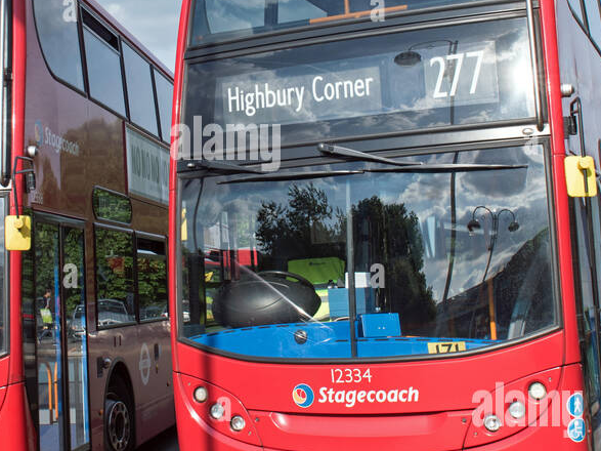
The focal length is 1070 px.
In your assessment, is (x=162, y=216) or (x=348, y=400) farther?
(x=162, y=216)

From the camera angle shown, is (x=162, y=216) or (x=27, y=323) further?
(x=162, y=216)

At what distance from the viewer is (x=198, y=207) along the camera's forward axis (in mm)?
7324

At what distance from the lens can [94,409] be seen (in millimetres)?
9156

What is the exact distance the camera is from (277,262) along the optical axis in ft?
23.2

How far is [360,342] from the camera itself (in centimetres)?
679

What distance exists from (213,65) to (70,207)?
6.95 ft

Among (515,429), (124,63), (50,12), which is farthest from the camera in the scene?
(124,63)

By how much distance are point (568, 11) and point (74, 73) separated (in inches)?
163

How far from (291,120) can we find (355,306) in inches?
51.4

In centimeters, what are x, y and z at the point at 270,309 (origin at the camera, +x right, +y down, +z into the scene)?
(-20, 55, 708)

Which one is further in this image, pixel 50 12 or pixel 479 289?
pixel 50 12

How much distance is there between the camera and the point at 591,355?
6836 millimetres

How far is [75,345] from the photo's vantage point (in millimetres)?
8685

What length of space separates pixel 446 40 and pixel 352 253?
58.3 inches

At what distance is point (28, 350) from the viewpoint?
7.44 m

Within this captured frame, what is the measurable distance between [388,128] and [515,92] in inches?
32.0

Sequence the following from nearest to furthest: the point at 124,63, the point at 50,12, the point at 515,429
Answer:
the point at 515,429
the point at 50,12
the point at 124,63

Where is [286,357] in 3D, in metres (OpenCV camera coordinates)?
(-0.10, 0.85, 6.95)

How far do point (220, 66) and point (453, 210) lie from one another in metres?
1.91

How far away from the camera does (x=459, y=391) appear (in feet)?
21.4

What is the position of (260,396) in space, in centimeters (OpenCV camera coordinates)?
(-26, 111, 701)

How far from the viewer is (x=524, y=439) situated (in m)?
6.45
